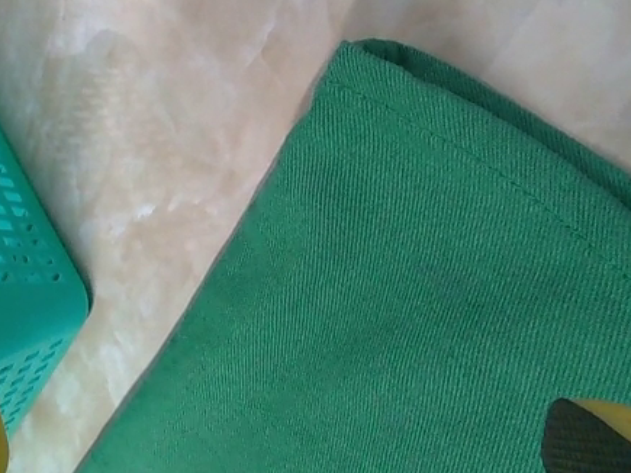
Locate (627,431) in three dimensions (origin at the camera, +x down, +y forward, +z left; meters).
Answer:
(0.026, 0.080, -0.042)

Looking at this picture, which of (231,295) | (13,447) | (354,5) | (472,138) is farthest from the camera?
(13,447)

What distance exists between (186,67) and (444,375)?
0.153 m

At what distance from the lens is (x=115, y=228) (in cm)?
26.5

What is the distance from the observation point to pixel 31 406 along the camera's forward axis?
0.326m

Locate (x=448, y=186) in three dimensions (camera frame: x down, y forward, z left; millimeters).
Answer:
(-14, 166, -38)

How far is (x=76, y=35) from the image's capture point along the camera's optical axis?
10.67 inches

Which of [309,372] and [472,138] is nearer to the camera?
[472,138]

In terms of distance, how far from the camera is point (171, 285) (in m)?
0.245

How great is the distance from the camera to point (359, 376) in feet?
0.633

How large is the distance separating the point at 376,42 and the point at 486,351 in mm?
97

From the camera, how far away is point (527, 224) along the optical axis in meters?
0.155

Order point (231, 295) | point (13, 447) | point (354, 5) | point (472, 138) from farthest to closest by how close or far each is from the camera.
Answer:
point (13, 447) > point (231, 295) > point (354, 5) > point (472, 138)

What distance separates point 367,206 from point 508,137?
4.8 centimetres

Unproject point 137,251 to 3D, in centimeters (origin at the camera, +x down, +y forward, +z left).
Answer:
(0.7, 25.7, 8.2)

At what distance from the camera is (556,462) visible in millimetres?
95

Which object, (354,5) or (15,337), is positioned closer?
(354,5)

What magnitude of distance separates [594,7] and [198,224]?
157mm

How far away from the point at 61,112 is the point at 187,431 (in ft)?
0.560

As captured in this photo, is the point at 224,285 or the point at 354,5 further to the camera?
the point at 224,285

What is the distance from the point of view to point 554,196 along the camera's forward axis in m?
0.150

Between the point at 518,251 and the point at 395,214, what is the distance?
38 millimetres

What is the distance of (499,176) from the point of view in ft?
0.513
